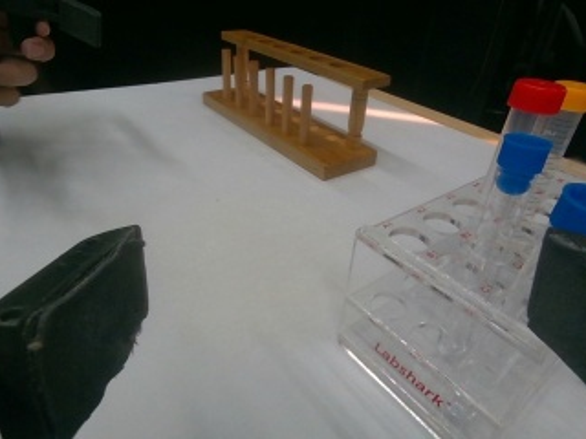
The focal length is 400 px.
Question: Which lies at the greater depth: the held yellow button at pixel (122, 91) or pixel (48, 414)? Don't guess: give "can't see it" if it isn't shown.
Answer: can't see it

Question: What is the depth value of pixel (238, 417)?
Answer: about 17 cm

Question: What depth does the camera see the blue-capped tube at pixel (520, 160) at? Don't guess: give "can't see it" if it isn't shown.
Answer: about 14 cm

